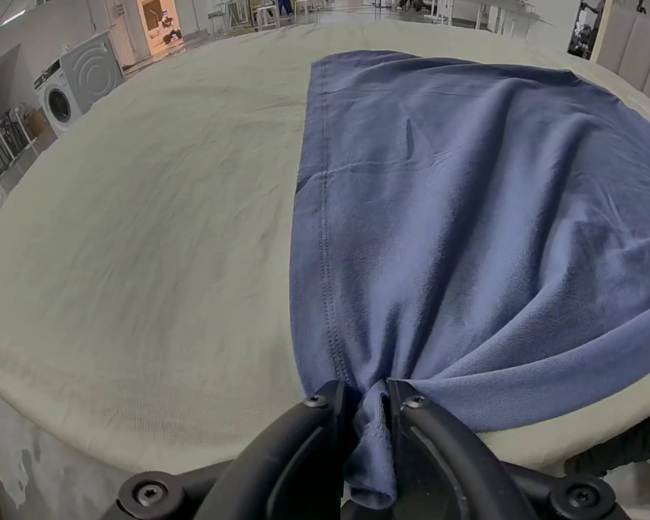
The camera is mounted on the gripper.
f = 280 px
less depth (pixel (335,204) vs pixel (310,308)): Pixel (310,308).
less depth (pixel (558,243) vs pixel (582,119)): Pixel (558,243).
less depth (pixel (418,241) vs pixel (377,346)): Pixel (377,346).
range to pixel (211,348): 12.5 cm.
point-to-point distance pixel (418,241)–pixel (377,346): 5.9 cm.
